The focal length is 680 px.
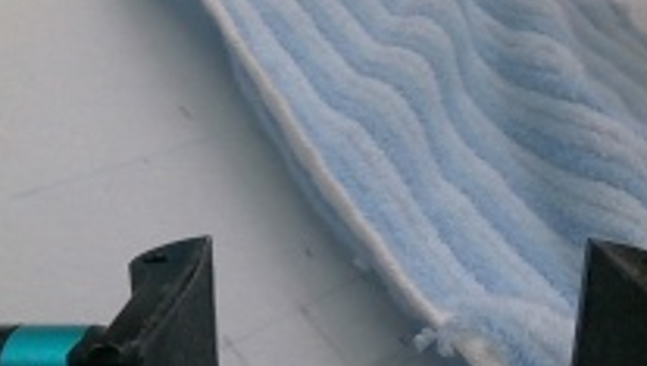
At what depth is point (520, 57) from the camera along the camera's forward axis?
24.8 centimetres

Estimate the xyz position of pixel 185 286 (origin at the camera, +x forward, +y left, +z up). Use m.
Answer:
(0.085, 0.017, -0.013)

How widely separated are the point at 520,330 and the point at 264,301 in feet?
0.201

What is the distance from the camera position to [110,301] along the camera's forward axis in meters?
0.141

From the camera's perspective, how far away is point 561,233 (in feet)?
0.642

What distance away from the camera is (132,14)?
0.729ft

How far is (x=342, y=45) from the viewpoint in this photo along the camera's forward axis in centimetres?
23.4

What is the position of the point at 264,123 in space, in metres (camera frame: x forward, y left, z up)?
(0.196, 0.017, 0.016)

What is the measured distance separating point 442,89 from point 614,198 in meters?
0.065

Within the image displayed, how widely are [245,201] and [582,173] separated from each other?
10.8 centimetres

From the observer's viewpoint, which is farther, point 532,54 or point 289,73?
point 532,54

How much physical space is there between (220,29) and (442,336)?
11.7cm

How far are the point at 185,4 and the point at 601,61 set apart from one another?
0.173m

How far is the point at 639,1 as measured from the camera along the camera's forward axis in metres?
0.361

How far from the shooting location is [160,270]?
8.9 centimetres

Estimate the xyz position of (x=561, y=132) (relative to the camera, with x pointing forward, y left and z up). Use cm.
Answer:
(22.3, -7.8, 1.6)

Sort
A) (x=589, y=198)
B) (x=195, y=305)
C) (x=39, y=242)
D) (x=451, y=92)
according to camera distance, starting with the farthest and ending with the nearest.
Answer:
(x=451, y=92) > (x=589, y=198) > (x=39, y=242) > (x=195, y=305)

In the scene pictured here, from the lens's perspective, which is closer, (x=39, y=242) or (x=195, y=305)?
(x=195, y=305)

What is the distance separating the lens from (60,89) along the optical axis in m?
0.186

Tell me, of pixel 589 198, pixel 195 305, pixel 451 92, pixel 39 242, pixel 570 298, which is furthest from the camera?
pixel 451 92

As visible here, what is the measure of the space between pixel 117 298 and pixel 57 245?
1.9 centimetres

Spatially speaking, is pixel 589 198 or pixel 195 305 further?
pixel 589 198

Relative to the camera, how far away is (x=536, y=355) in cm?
15.1
